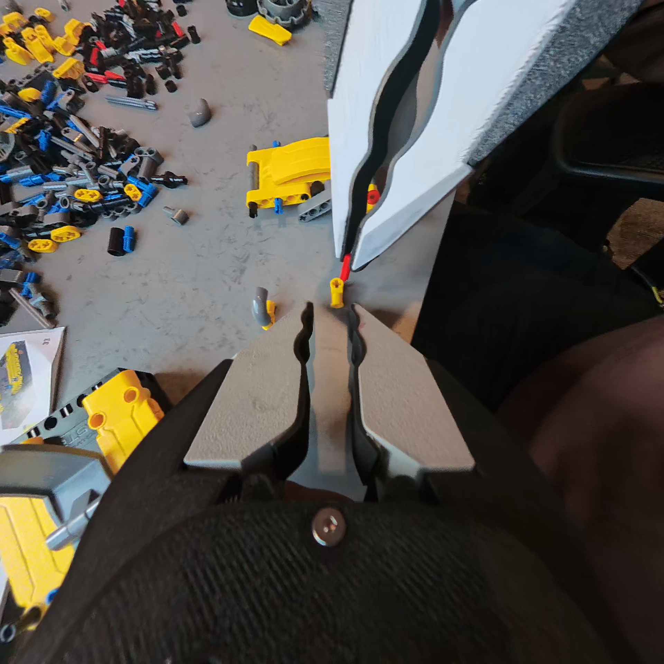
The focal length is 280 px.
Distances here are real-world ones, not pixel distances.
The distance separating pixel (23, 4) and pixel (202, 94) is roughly 0.218 meters.
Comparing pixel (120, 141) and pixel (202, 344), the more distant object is pixel (120, 141).
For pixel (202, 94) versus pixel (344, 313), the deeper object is pixel (202, 94).
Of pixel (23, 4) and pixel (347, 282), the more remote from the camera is pixel (23, 4).
